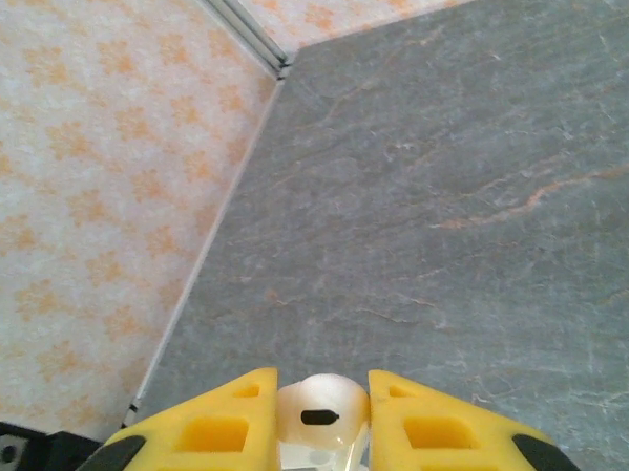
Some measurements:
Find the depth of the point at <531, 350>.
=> 31.4 cm
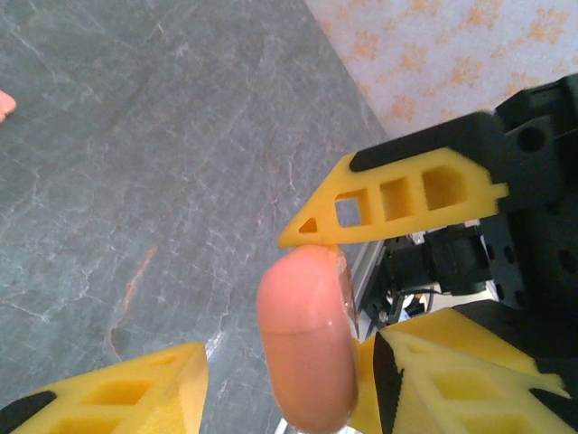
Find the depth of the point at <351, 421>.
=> 10.3 cm
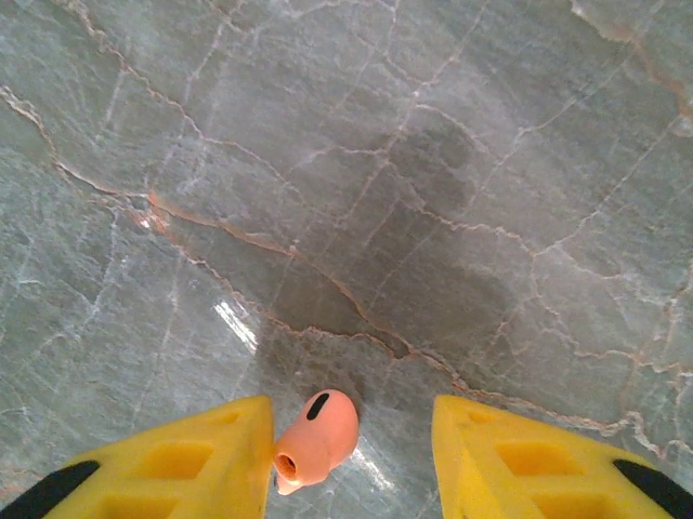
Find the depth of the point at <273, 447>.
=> 9.2 cm
